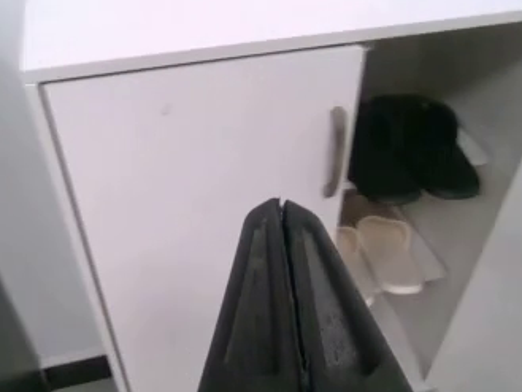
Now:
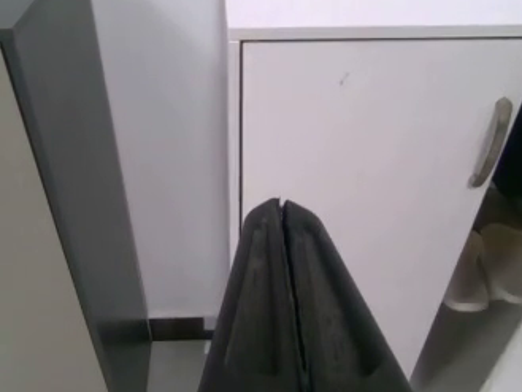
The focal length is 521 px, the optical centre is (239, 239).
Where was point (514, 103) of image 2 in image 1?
[348, 111]
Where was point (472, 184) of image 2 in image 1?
[325, 194]
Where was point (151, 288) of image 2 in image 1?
[38, 335]
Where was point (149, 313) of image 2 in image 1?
[42, 362]
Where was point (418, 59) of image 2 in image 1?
[239, 79]
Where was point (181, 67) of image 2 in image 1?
[16, 102]
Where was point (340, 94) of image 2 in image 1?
[165, 125]
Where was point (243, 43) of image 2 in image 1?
[43, 85]
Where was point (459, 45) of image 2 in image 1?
[278, 59]
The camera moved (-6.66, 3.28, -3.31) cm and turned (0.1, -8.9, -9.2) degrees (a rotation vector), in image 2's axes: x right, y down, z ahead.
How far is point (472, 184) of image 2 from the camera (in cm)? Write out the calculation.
In image 1: (325, 194)
Lens distortion: small
Without the rotation = (325, 194) rotated by (-0.1, 8.9, 9.2) degrees = (417, 215)
Shift in x = 417 - 472 = -55 px
Pixels from centre = 417 - 239 = 178 px
Depth = (focal length × move right - pixels from centre × move ahead) / shift = (521 × (-6.66) - 178 × (-3.31)) / (-55) = (-3469.86 - (-589.18)) / (-55) = -2880.68 / (-55) = 52.4 cm
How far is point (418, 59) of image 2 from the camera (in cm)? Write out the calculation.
In image 1: (239, 79)
Lens distortion: small
Without the rotation = (239, 79) rotated by (-0.1, 8.9, 9.2) degrees = (346, 86)
Shift in x = 346 - 418 = -72 px
Pixels from centre = 346 - 239 = 107 px
Depth = (focal length × move right - pixels from centre × move ahead) / shift = (521 × (-6.66) - 107 × (-3.31)) / (-72) = (-3469.86 - (-354.17)) / (-72) = -3115.69 / (-72) = 43.3 cm
